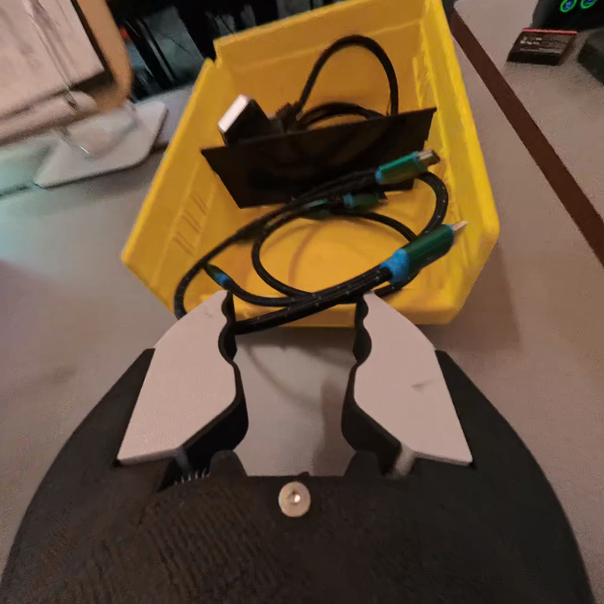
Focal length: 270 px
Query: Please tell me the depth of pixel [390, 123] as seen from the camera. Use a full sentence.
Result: Pixel [390, 123] has a depth from the camera of 21.6 cm.
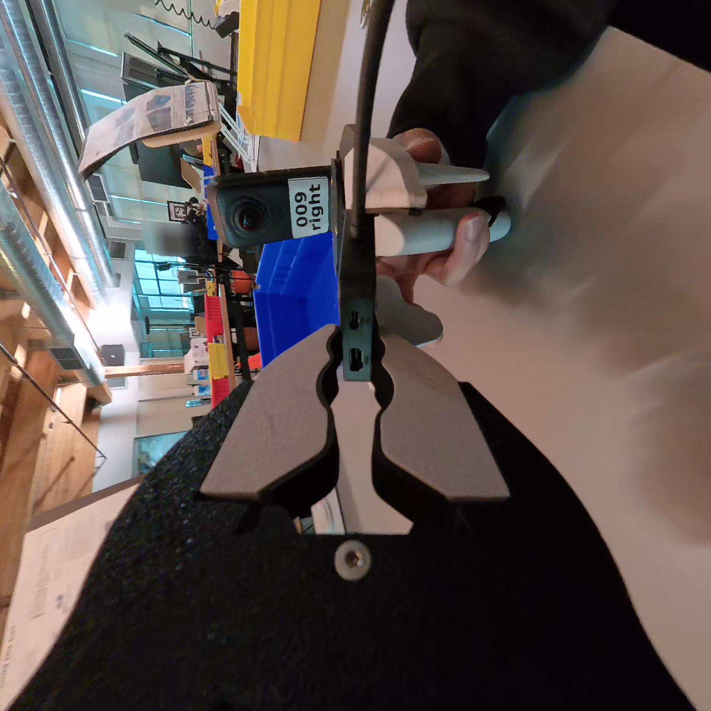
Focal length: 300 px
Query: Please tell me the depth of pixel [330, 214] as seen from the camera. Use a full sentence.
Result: Pixel [330, 214] has a depth from the camera of 22.8 cm.
